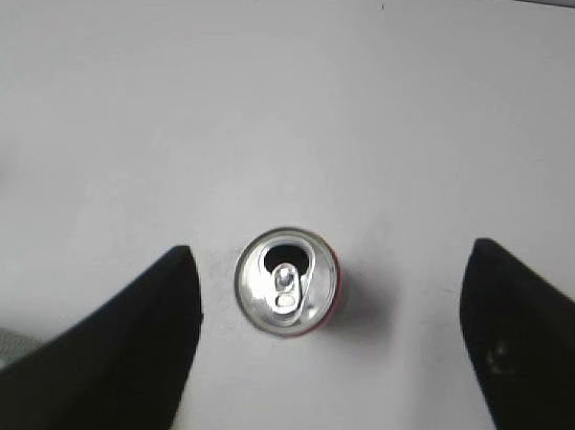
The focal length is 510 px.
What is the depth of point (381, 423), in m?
0.364
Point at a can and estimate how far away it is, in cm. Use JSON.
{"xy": [287, 272], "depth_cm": 25.9}
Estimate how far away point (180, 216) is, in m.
0.412
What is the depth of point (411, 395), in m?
0.367
